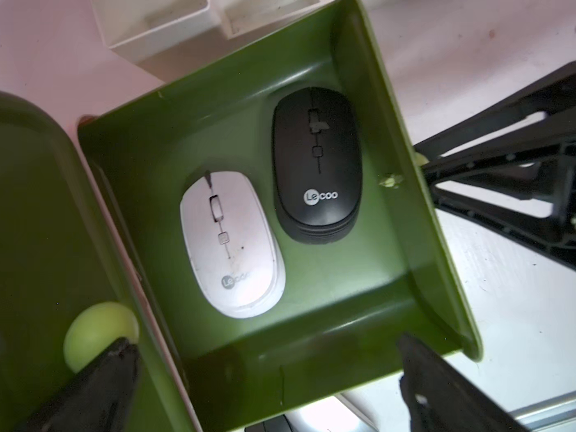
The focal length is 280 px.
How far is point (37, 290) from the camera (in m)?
0.10
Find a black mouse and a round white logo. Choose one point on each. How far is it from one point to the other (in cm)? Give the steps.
Black mouse: at (316, 153), depth ≈ 17.3 cm
Round white logo: at (313, 196), depth ≈ 17.4 cm
Gap across the image ≈ 2.5 cm
Depth gap = 17.4 - 17.3 = 0.1 cm
Straight-line distance = √(gap across the image² + depth gap²) = √(2.5² + 0.1²) = 2.5 cm
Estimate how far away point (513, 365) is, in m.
0.27
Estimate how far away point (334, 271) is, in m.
0.20
